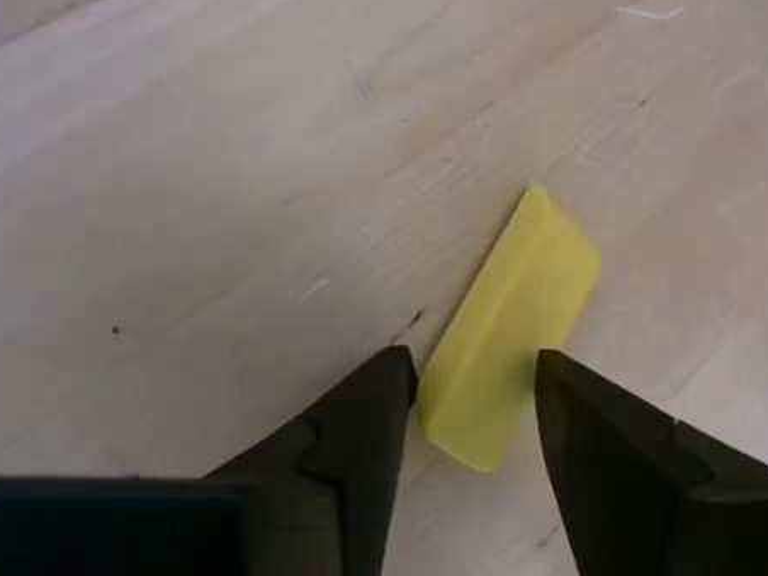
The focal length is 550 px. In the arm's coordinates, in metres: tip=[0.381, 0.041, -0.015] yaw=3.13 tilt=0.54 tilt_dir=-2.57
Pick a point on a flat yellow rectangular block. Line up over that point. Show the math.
Flat yellow rectangular block: at (513, 328)
Going straight down, the gripper lands at: (467, 371)
Gap right in the image ≈ 0.003 m
Gap up in the image ≈ 0.010 m
Image right, in the arm's axes = (cos(yaw), sin(yaw)) = (cos(3.13), sin(3.13)) = (-1.000, 0.012)
Image up, in the arm's axes = (-sin(yaw), cos(yaw)) = (-0.012, -1.000)
Move = gap right * image right + gap up * image up = 0.003 * (-1.000, 0.012) + 0.010 * (-0.012, -1.000) = (-0.003, -0.010) m
Goal = tip + move = (0.381, 0.041) + (-0.003, -0.010) = (0.378, 0.031) m
Distance to move = sqrt((-0.003)^2 + (-0.010)^2) = 0.010 m
Lined up before moving (within 0.02 m)? 0.010 < 0.02, so yes
